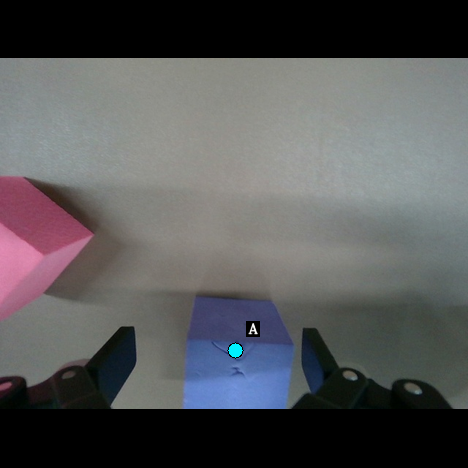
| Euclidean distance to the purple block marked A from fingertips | 0.017 metres |
